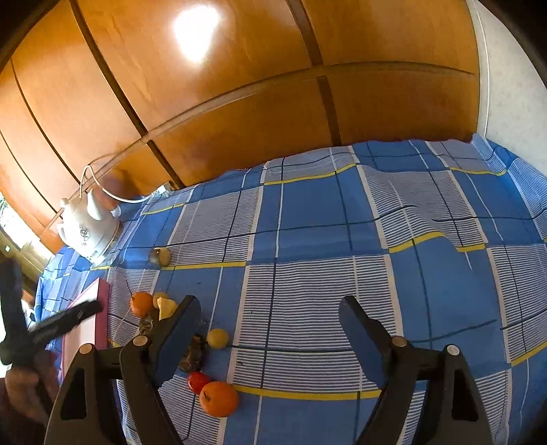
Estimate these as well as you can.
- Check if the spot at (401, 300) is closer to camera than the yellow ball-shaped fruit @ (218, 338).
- yes
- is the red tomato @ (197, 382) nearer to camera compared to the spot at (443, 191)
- yes
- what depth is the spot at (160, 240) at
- ~36.8 cm
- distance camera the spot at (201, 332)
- ~22.9 cm
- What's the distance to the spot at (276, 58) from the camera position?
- ~25.4 cm
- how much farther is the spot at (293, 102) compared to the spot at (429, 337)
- ~18.0 cm
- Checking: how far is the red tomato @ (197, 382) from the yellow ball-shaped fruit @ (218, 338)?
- ~5.6 cm
